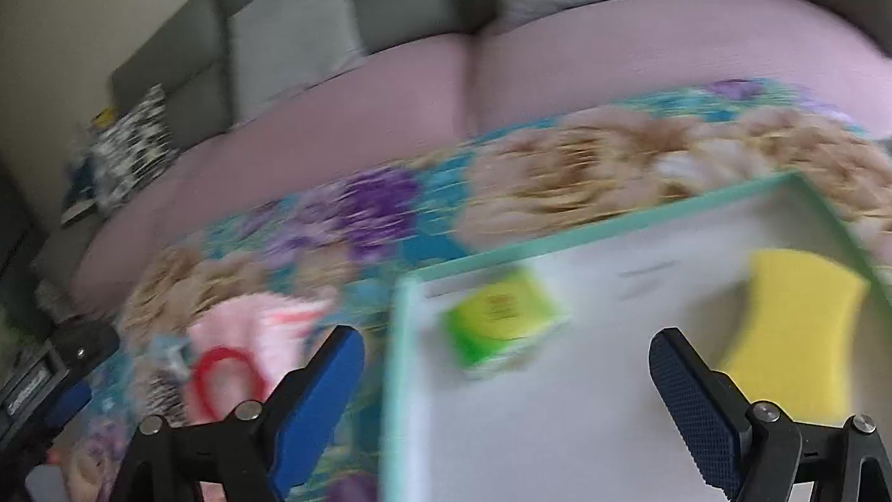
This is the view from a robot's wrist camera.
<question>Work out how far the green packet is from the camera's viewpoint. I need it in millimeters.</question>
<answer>215 millimeters</answer>
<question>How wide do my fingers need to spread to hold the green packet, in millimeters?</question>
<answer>61 millimeters</answer>
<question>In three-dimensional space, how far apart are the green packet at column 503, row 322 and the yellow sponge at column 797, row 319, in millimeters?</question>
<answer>162 millimeters</answer>
